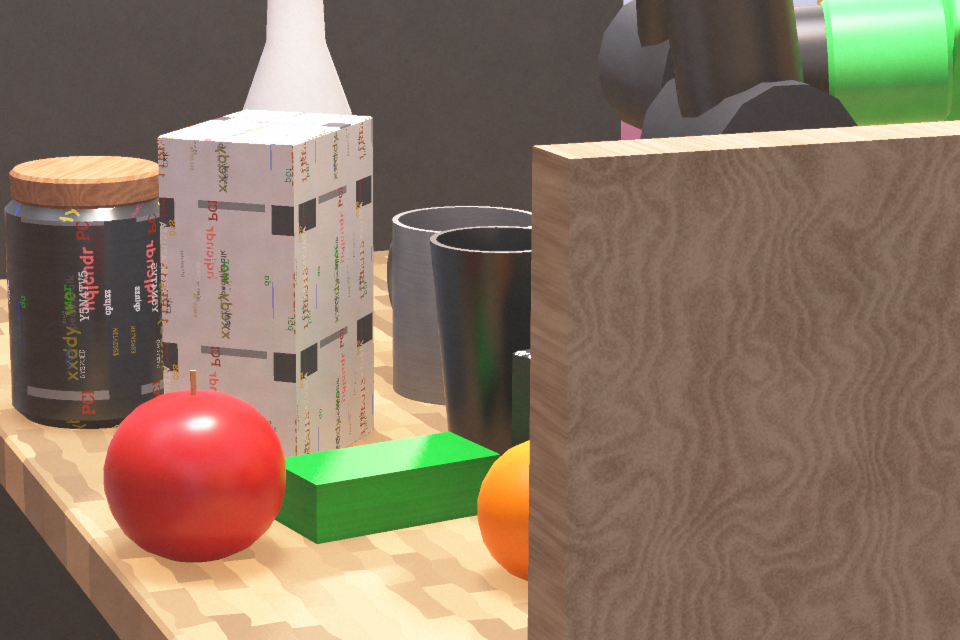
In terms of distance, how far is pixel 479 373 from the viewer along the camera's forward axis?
1.124 meters

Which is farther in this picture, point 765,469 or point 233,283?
point 233,283

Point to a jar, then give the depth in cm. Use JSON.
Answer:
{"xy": [84, 289], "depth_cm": 117.9}

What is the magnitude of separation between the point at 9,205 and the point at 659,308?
72.1cm

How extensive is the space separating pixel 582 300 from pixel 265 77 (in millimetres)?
790

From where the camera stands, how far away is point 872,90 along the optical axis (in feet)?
4.325

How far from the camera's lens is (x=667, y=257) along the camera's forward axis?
533mm

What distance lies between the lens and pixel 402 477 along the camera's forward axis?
1041mm

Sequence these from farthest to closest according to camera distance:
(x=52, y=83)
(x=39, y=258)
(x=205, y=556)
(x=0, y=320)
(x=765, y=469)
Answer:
(x=52, y=83)
(x=0, y=320)
(x=39, y=258)
(x=205, y=556)
(x=765, y=469)

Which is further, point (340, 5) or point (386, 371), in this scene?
point (340, 5)

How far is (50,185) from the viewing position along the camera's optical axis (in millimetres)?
1172

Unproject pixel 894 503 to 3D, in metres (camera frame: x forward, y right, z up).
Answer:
(0.571, 0.098, -0.043)

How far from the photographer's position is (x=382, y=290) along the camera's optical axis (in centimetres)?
152.3

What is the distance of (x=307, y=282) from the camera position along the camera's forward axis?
110.6 cm

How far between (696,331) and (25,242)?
2.294 ft

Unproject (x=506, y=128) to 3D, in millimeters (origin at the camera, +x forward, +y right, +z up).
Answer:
(1665, 18, 132)

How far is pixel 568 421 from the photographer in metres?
0.532

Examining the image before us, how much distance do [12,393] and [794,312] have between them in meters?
0.738
